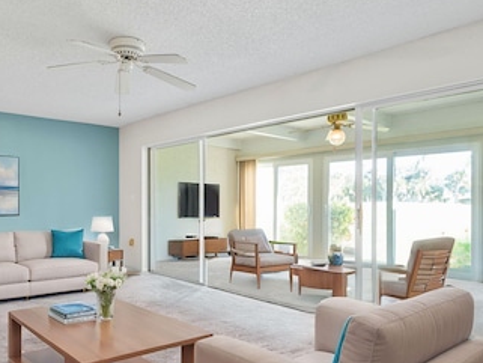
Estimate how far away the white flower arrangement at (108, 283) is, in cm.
301.0
